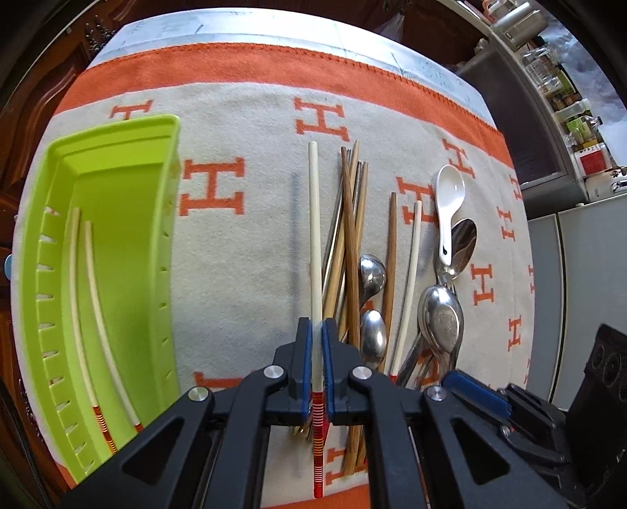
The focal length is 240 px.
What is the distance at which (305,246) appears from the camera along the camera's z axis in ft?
0.55

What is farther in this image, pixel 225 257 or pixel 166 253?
pixel 225 257

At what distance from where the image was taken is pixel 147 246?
13.4cm

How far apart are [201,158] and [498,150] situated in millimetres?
426

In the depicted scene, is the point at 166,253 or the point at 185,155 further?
the point at 185,155

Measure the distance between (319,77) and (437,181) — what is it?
0.518 feet

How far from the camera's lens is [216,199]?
0.500 feet

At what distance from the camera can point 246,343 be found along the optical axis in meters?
0.15

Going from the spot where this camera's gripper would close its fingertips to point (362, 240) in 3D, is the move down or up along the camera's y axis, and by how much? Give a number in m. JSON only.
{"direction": "up", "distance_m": 0.054}

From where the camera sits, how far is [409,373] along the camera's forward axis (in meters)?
0.18

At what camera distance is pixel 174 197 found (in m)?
0.14

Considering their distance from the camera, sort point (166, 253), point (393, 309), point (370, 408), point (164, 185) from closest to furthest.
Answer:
point (370, 408)
point (164, 185)
point (166, 253)
point (393, 309)

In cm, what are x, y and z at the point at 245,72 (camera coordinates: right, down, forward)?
(-6.3, -18.2, 16.7)

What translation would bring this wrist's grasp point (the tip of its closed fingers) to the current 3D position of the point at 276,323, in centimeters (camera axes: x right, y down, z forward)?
(-2.3, 0.3, 2.6)

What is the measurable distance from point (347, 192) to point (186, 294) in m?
0.14

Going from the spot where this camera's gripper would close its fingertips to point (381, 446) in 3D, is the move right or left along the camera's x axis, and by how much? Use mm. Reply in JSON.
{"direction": "right", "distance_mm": 18}

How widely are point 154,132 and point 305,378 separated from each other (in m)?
0.16

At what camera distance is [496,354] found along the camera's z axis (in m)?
0.22

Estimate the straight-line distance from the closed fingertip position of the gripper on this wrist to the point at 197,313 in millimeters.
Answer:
75

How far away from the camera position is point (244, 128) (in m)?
0.16

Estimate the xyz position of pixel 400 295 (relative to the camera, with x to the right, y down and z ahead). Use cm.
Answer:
(7.2, 2.4, 18.6)

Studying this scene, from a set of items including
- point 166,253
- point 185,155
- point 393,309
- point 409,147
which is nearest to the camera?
point 166,253

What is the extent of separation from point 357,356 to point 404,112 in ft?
0.84

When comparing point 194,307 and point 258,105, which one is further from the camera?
point 258,105

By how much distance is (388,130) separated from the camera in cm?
20.3

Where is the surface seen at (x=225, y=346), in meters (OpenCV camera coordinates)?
(-0.056, 0.053, 0.145)

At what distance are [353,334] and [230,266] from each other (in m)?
0.10
